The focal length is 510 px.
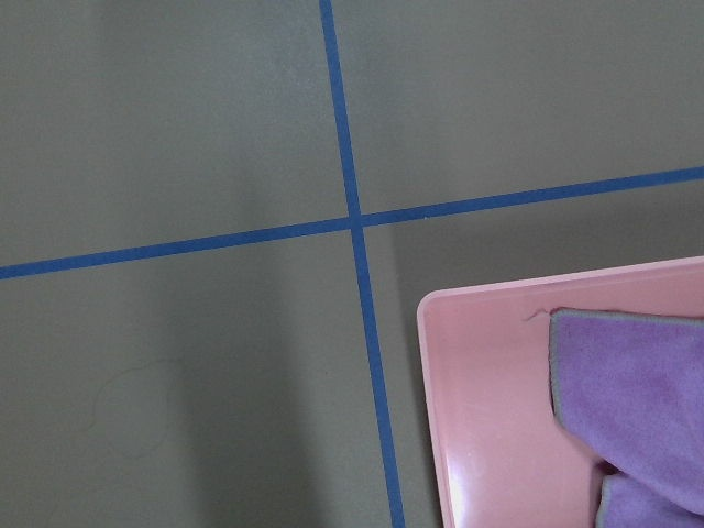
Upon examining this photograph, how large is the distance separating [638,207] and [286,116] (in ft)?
0.980

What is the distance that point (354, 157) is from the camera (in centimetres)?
42.3

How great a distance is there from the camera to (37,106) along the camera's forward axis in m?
0.433

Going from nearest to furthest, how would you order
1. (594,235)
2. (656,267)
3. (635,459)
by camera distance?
(656,267) → (635,459) → (594,235)

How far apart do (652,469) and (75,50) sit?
566mm

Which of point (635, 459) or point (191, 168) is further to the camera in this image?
point (191, 168)

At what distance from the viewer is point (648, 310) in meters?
0.405

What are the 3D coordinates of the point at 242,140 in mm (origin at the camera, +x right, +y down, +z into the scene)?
(-93, -102, 426)

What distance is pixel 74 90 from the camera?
17.06 inches

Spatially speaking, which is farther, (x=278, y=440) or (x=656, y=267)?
(x=278, y=440)

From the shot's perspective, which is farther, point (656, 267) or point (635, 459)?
point (635, 459)

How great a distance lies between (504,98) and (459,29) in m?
0.071

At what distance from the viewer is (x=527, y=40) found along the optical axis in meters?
0.428

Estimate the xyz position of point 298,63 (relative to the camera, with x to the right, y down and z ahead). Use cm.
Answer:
(-4.6, -16.9, 43.1)

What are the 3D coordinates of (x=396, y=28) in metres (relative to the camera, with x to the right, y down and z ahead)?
(0.037, -0.199, 0.432)

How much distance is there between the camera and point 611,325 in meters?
0.402

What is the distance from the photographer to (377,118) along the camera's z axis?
0.425 metres

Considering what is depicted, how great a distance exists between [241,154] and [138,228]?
0.105m

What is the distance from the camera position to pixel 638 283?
1.334 ft

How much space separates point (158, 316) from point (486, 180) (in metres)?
0.290

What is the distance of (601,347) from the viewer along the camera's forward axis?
40.0 centimetres

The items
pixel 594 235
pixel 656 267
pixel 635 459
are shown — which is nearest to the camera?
pixel 656 267

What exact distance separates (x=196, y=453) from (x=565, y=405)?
29.2cm
